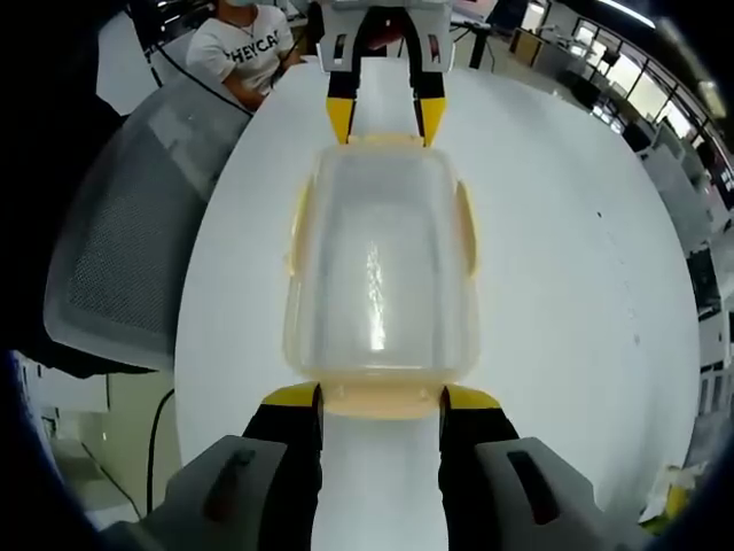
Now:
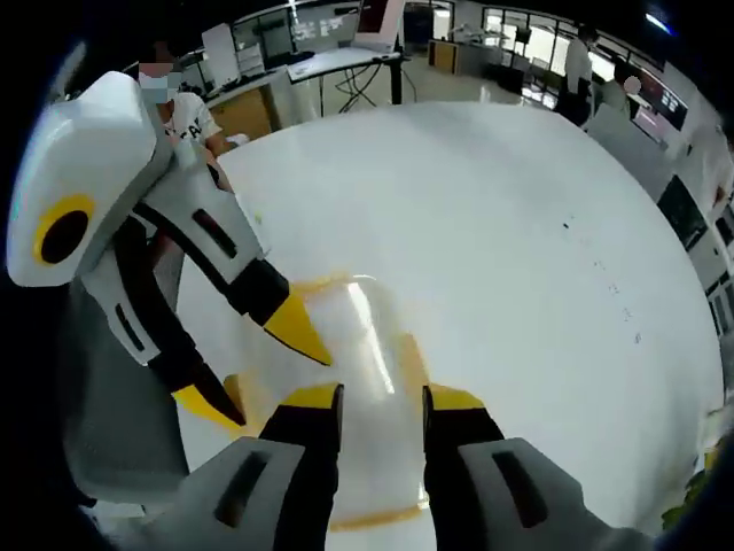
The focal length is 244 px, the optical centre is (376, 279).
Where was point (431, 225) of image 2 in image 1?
[489, 167]
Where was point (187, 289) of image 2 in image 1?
[240, 161]
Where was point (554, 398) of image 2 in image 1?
[560, 353]
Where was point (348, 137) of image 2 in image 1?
hidden
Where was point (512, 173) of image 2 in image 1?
[565, 159]
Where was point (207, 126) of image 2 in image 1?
[284, 40]
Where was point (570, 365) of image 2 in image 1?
[579, 330]
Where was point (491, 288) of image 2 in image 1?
[529, 233]
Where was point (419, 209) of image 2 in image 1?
[481, 152]
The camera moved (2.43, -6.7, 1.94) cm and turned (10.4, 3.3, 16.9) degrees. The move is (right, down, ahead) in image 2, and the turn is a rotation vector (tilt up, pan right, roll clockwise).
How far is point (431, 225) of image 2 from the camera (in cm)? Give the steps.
Match in image 1: (489, 167)
Lens distortion: too large to triangulate
Depth by eye ≈ 29.4 cm
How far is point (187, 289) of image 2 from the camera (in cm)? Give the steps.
Match in image 1: (240, 161)
Lens distortion: too large to triangulate
Depth by eye ≈ 27.2 cm
